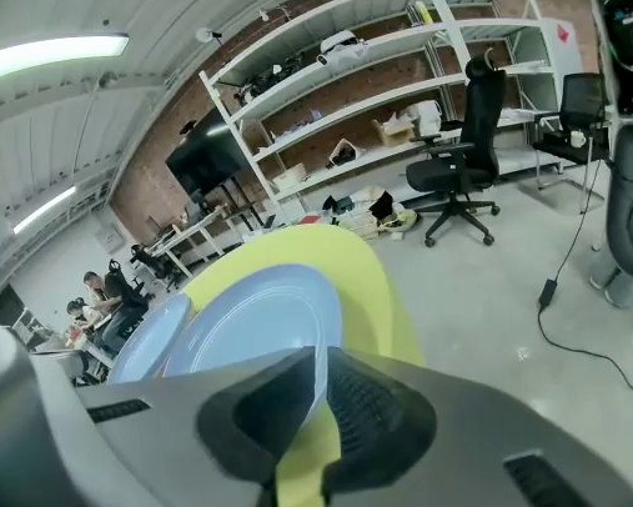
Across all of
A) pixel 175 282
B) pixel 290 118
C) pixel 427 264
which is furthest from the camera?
pixel 175 282

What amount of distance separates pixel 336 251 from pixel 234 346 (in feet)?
0.69

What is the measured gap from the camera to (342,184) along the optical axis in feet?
7.23

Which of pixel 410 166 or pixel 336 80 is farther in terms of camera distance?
pixel 336 80

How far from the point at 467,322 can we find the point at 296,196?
218.1 centimetres

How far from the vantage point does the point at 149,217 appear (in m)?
2.77

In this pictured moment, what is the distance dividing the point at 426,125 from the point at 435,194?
0.64 meters

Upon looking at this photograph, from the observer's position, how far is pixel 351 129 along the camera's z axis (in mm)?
1819

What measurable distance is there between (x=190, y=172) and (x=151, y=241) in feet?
9.48

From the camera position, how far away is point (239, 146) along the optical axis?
67.75 inches

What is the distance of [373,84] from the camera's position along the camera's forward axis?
4.936 feet

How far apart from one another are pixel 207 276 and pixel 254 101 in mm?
1559

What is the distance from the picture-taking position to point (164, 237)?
2.92m

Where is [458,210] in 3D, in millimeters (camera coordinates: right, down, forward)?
(999, -307, 1123)

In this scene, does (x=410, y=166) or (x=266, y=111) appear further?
(x=266, y=111)

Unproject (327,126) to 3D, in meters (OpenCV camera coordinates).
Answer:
(0.119, -1.399, 1.858)

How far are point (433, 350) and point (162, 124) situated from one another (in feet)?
12.89

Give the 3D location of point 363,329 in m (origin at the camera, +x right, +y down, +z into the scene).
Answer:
(0.048, 0.076, 0.179)

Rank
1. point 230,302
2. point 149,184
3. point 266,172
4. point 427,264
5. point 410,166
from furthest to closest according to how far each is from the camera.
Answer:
point 149,184 → point 266,172 → point 410,166 → point 427,264 → point 230,302

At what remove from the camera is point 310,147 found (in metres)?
2.03

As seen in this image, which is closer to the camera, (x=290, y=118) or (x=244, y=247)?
(x=244, y=247)

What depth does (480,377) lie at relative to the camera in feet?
1.66

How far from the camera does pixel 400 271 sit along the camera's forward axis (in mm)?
1145
